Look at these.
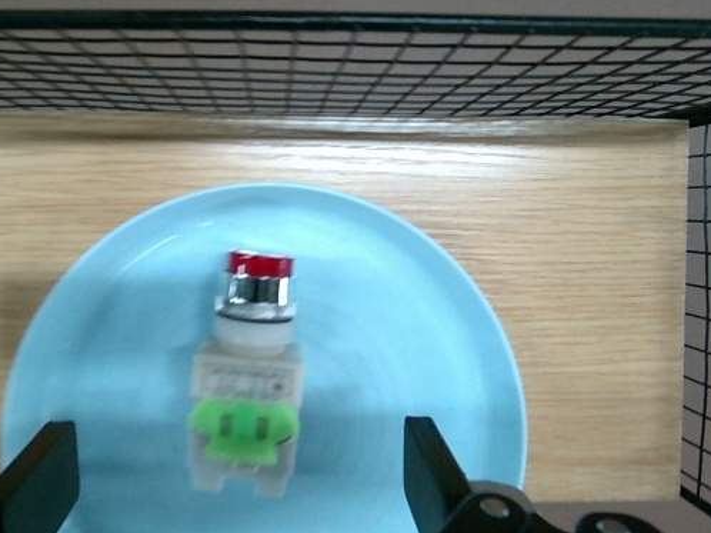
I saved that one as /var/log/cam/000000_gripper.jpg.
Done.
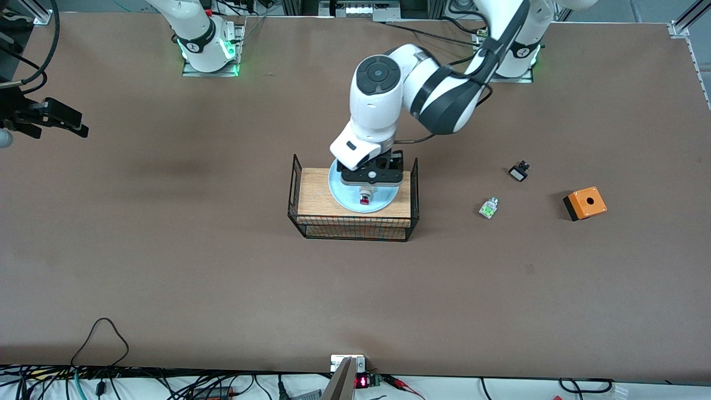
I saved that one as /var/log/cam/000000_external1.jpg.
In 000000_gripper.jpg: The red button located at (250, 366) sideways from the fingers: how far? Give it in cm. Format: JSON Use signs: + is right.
{"right_cm": 0.1}
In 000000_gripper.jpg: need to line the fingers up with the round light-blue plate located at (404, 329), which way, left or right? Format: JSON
{"estimate": "right"}
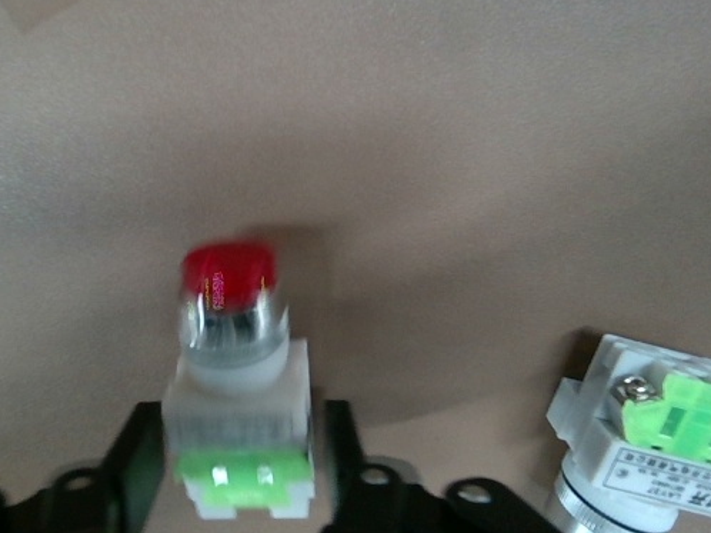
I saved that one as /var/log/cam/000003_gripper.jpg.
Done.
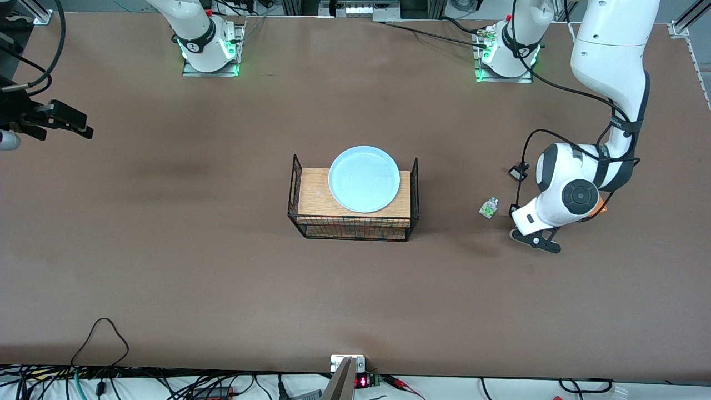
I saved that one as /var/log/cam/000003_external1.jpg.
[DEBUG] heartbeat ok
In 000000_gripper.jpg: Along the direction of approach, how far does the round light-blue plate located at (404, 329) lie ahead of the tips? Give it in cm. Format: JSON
{"estimate_cm": 4.4}
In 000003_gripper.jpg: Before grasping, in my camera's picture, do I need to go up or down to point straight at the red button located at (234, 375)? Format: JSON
{"estimate": "up"}
